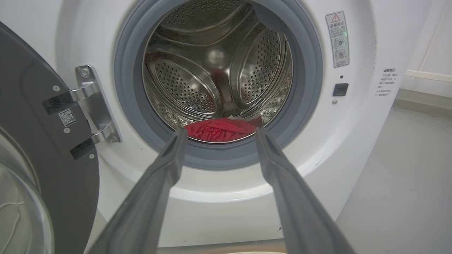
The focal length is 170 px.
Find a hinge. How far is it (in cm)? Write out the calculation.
Pixel: (87, 94)
Opposite edges: (76, 67), (104, 140)
Size in the image = sqrt((104 - 76)^2 + (140 - 67)^2) = 78 px
Real size ≈ 12.3 cm
Distance = focal length * real size / size in the image = 170 * 12.3 / 78 = 26.8 cm
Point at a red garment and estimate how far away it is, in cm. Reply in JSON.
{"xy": [221, 129], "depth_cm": 53.1}
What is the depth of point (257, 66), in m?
0.667
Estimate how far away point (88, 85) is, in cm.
26.1
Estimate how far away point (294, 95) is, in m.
0.332
